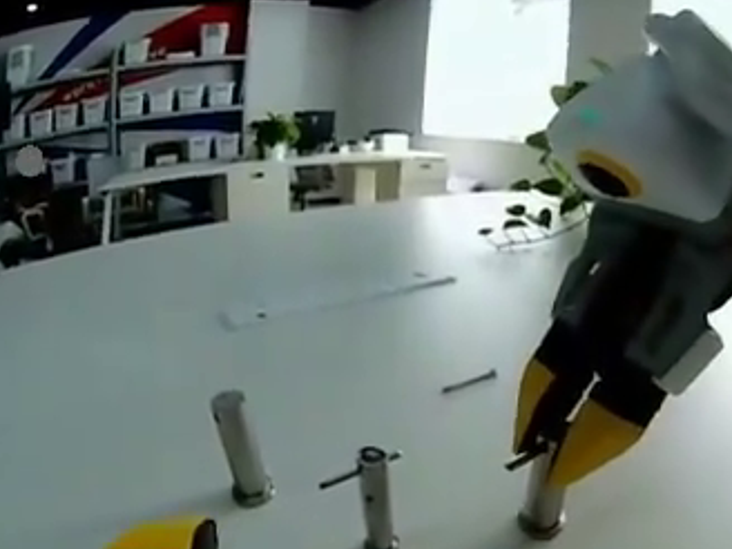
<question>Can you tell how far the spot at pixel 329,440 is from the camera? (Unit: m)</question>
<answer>0.297</answer>
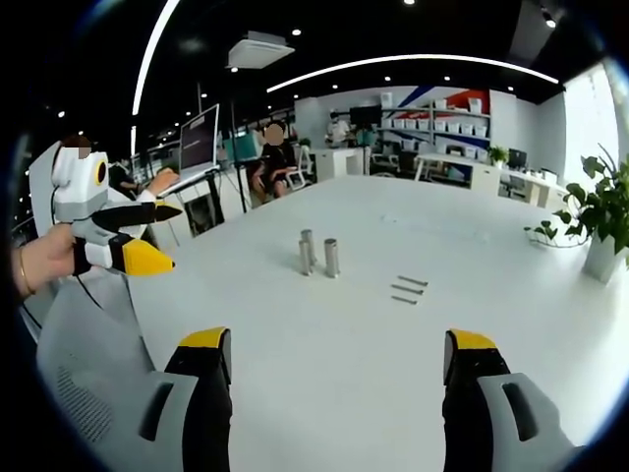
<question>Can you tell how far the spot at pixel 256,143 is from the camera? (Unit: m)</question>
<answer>1.695</answer>
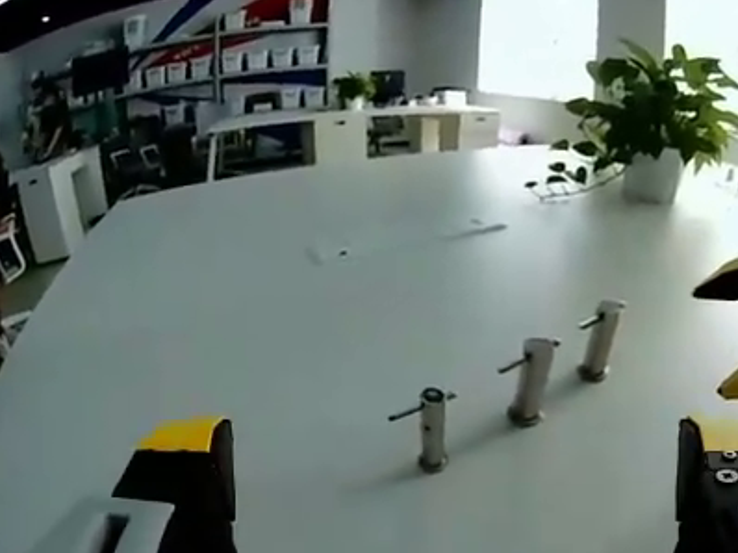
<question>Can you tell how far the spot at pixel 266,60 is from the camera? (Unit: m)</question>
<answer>4.411</answer>
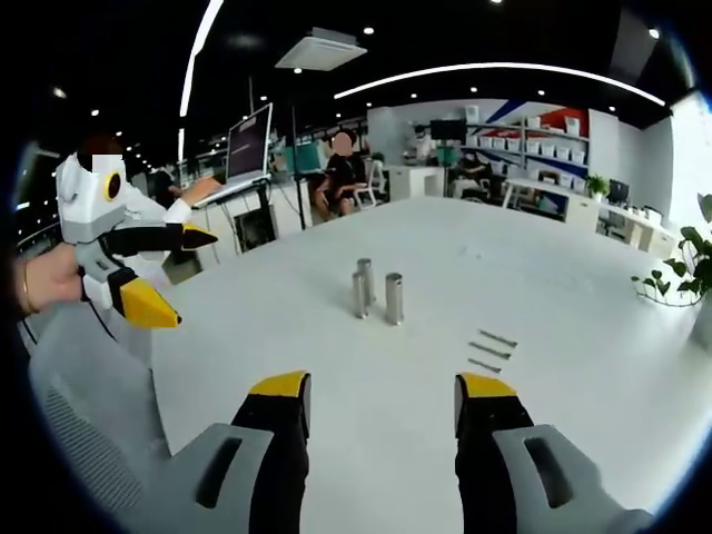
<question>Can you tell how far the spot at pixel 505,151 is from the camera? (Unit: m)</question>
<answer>3.907</answer>
